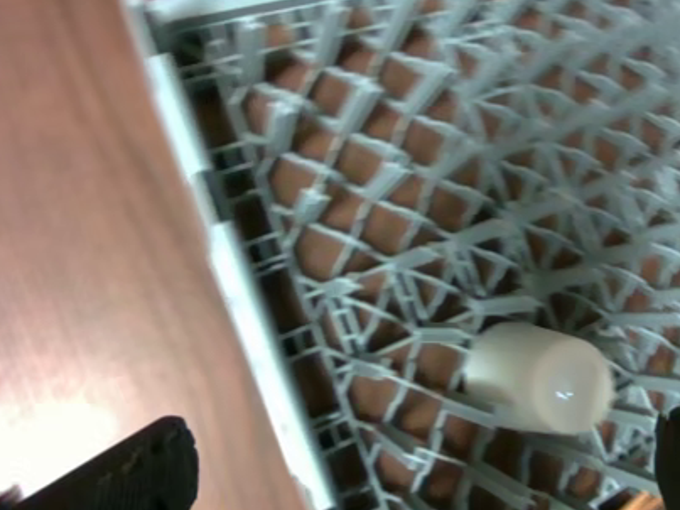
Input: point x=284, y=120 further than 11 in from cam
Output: yes
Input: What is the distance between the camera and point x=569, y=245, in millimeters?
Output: around 430 mm
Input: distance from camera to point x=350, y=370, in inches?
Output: around 15.2 in
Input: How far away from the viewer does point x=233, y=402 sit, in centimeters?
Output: around 38.6 cm
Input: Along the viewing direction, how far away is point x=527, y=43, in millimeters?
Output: around 448 mm
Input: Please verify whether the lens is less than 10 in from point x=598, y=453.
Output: no
